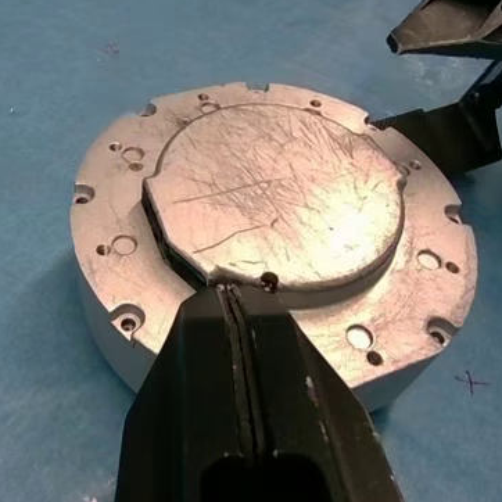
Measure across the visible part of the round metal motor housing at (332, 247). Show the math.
Physical size ≈ 9.1 cm
Edges: (71, 225), (476, 260)
Apparent size = sqrt((476 - 71)^2 + (260 - 225)^2) = 407 px
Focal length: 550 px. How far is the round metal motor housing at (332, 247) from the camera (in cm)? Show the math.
Depth = focal length * physical size / apparent size = 550 * 9.1 / 407 = 12.3 cm
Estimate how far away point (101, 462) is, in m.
0.12
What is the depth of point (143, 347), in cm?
10.3
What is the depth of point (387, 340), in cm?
10.7
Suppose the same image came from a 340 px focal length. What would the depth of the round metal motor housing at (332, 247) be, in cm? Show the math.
Depth = focal length * physical size / apparent size = 340 * 9.1 / 407 = 7.6 cm
